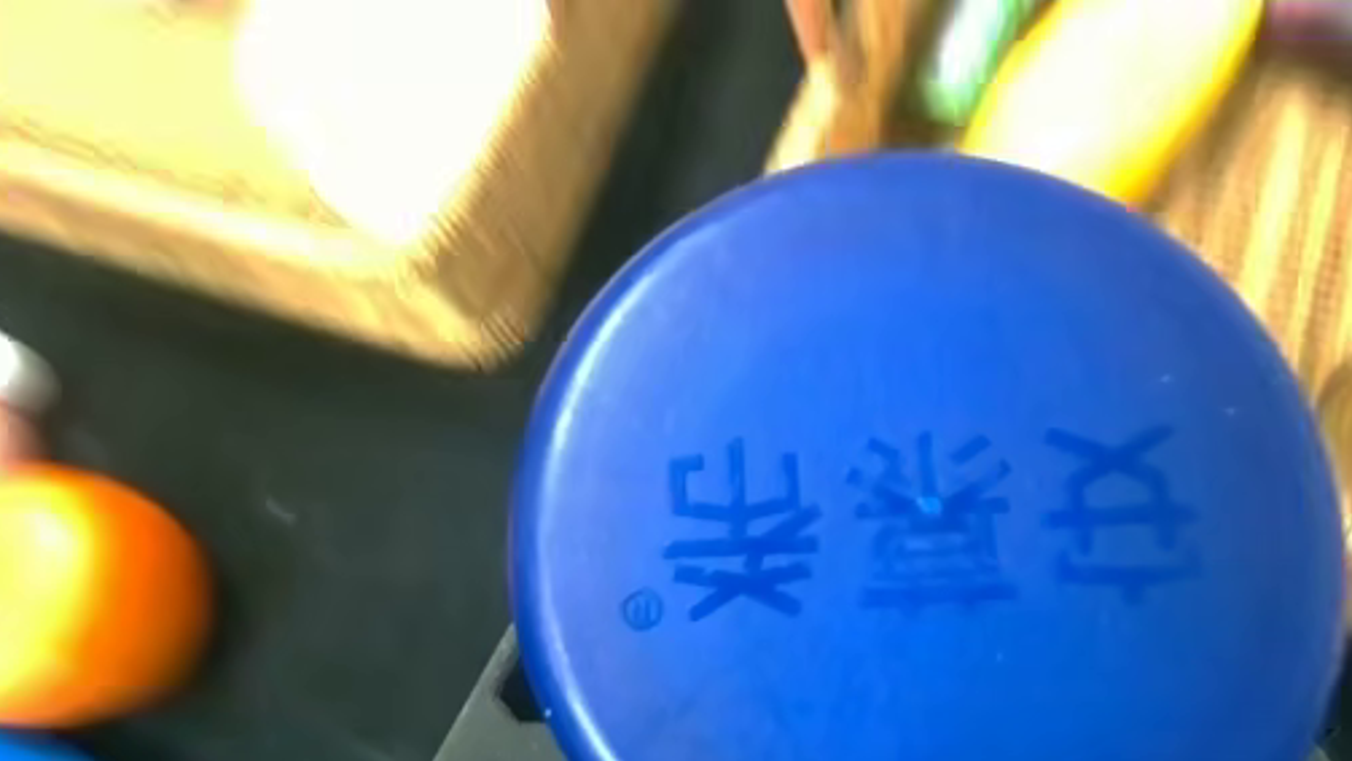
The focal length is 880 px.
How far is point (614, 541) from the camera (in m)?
0.065
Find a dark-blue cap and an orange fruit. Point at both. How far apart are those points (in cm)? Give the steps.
Dark-blue cap: pixel (928, 547), depth ≈ 6.4 cm
Orange fruit: pixel (63, 566), depth ≈ 23.7 cm
Gap in the image plane ≈ 20.7 cm
Depth gap = 23.7 − 6.4 = 17.3 cm
Total distance = √(gap in the image plane² + depth gap²) = √(20.7² + 17.3²) = 27.0 cm
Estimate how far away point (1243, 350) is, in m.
0.070
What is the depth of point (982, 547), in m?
0.064
